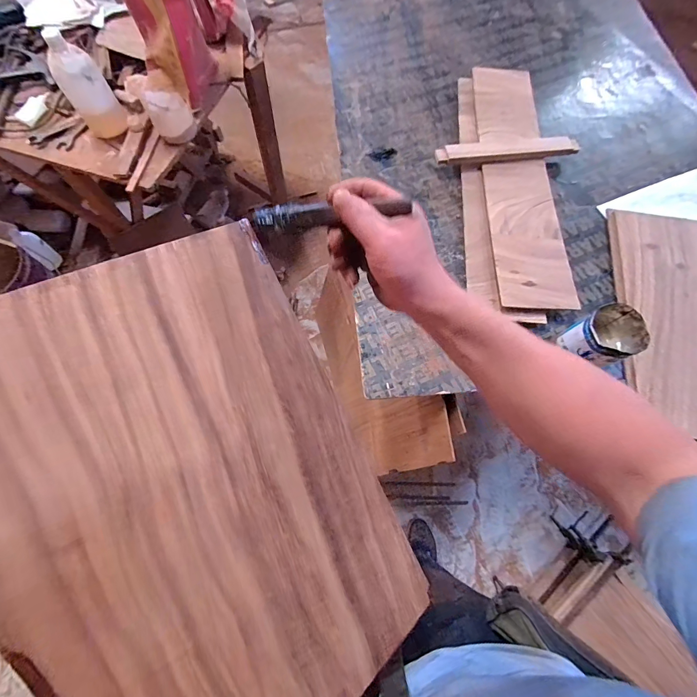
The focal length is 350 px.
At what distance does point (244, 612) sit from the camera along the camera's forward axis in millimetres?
298

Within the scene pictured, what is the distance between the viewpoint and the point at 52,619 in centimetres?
24.2

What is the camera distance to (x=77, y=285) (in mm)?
264

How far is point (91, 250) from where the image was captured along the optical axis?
4.699 feet

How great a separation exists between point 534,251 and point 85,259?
64.12 inches

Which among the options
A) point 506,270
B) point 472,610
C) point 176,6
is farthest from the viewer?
point 176,6

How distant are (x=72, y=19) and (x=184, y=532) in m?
1.321

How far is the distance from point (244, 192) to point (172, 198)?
32.4cm

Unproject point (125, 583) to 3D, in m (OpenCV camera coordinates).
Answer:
(-0.168, 0.177, 0.262)

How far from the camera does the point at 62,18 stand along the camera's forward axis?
0.911m

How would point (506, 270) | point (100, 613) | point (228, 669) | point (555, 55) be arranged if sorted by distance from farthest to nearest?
point (555, 55) → point (506, 270) → point (228, 669) → point (100, 613)

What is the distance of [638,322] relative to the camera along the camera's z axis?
0.530 meters

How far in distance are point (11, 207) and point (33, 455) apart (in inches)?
87.96

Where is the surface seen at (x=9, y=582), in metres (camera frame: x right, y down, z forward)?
(-0.229, 0.158, 0.235)

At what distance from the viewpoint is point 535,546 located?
3.915 feet

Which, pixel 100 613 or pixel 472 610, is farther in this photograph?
pixel 472 610

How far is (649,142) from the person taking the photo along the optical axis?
0.801 metres

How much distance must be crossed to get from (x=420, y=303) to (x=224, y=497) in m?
0.237

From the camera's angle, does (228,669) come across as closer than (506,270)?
Yes

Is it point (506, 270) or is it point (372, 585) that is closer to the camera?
point (372, 585)

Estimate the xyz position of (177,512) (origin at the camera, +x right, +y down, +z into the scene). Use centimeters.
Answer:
(-13.8, 13.3, 28.1)

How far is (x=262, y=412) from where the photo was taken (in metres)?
0.321

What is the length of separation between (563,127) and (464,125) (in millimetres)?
248
